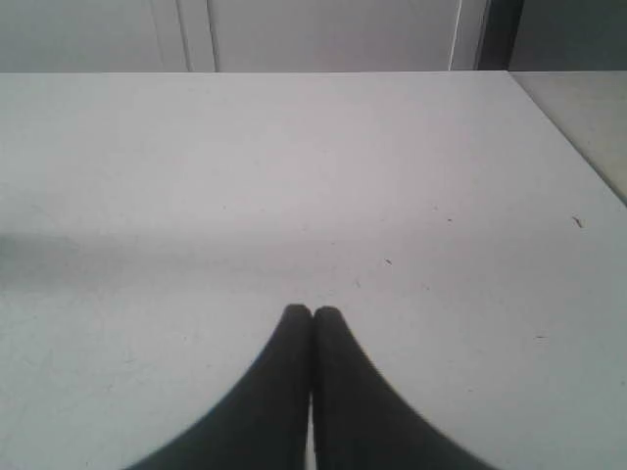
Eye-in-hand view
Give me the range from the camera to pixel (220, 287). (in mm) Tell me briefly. Roughly 357 millimetres.
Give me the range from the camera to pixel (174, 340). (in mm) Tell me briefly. Roughly 318 millimetres.
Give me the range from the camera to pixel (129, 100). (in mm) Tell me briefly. Roughly 628 millimetres.
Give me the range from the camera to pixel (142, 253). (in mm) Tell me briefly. Roughly 389 millimetres.
